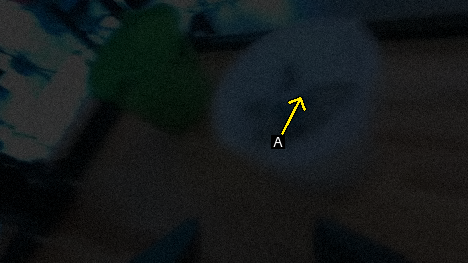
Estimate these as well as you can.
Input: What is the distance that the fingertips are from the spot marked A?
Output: 300 millimetres
